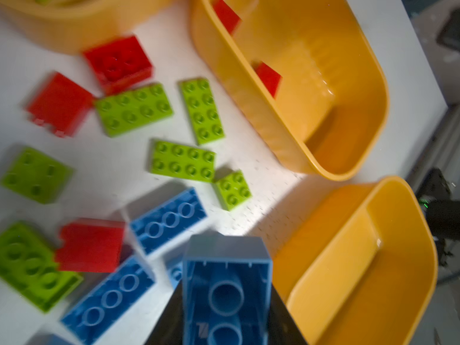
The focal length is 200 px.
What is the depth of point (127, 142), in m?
0.193
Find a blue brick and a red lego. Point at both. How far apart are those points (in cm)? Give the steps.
Blue brick: pixel (172, 217), depth ≈ 18.5 cm
Red lego: pixel (119, 62), depth ≈ 17.6 cm
Offset in the image plane ≈ 13.7 cm
Depth offset = 18.5 - 17.6 = 0.9 cm
Distance = √(offset in the image plane² + depth offset²) = √(13.7² + 0.9²) = 13.7 cm
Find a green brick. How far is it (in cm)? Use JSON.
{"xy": [18, 256], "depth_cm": 14.8}
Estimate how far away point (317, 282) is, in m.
0.266
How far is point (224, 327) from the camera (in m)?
0.081
